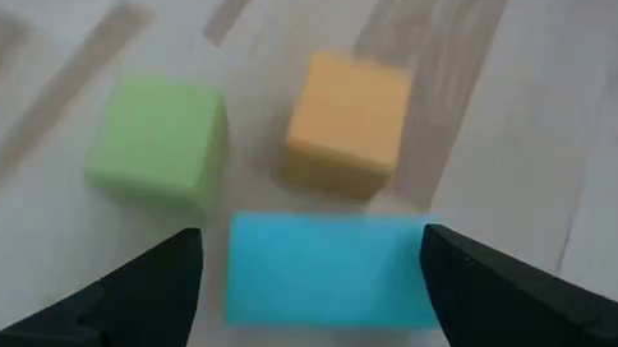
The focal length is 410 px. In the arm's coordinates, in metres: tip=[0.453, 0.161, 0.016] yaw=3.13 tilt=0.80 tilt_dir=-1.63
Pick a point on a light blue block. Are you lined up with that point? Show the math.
Light blue block: pixel (326, 271)
Where the gripper would land if it went straight down: (314, 246)
Offset right in the image ≈ 0.003 m
Offset up in the image ≈ -0.007 m
Image right, in the arm's axes = (cos(yaw), sin(yaw)) = (cos(3.13), sin(3.13)) = (-1.000, 0.012)
Image up, in the arm's axes = (-sin(yaw), cos(yaw)) = (-0.012, -1.000)
Move = offset right × image right + offset up × image up = 0.003 × (-1.000, 0.012) + (-0.007) × (-0.012, -1.000) = (-0.003, 0.007) m
Goal = tip + move = (0.453, 0.161) + (-0.003, 0.007) = (0.450, 0.168) m
Distance to move = √((-0.003)² + 0.007²) = 0.008 m
Lined up (within 0.02 m)? 0.008 < 0.02, so yes
